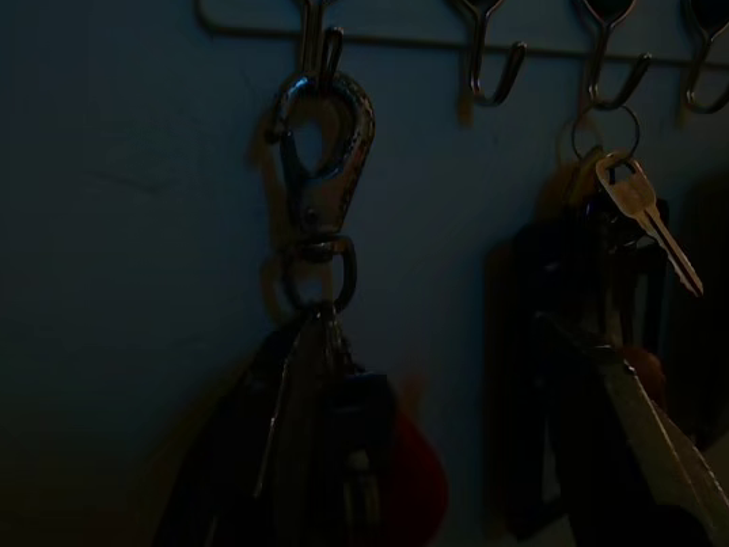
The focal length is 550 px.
In this image, is the spot at x=295, y=353 over 50 mm away from the camera?
=> Yes.
The spot at x=106, y=337 is how far from the camera?
=> Approximately 121 mm.
What distance is the spot at x=636, y=15 from the camera at?
=> Approximately 156 mm.
Is the spot at x=509, y=140 in excess of 350 mm from the lens?
=> No.
Give the depth of the spot at x=284, y=231 relative to the camera.
=> Approximately 130 mm.
Where along the depth axis is the spot at x=147, y=27, counting from the camera?
=> Approximately 109 mm.
For this image, determine the depth of the spot at x=303, y=221.
=> Approximately 121 mm.
If you measured straight from the spot at x=509, y=140 to the spot at x=284, y=231 with a ruler, what would you get?
=> Approximately 71 mm.
